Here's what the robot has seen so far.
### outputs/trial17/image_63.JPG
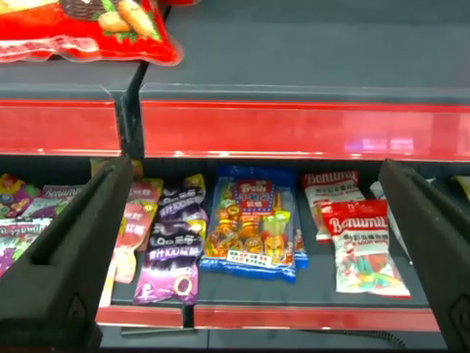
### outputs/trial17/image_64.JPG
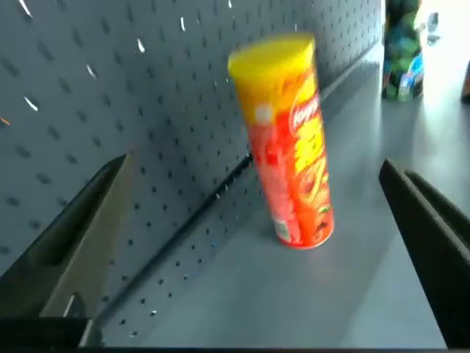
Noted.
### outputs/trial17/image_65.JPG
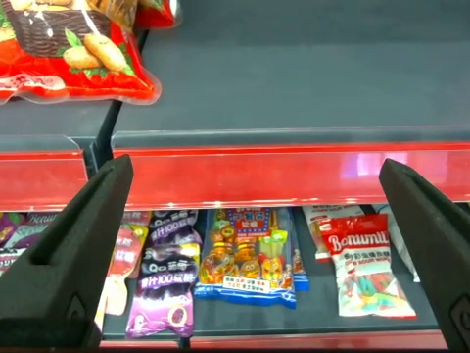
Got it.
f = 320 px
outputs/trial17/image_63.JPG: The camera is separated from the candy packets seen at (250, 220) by 50.1 centimetres.
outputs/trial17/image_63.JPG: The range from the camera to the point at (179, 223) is 52.0 centimetres.
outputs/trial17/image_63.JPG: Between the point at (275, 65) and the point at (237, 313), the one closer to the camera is the point at (275, 65).
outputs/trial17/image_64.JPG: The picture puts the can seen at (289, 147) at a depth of 25.8 centimetres.
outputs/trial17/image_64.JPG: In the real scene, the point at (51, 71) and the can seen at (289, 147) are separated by 17.1 centimetres, point to point.
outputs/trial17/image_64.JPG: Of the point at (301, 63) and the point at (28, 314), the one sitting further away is the point at (301, 63).
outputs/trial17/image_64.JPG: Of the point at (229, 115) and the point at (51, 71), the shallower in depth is the point at (51, 71).
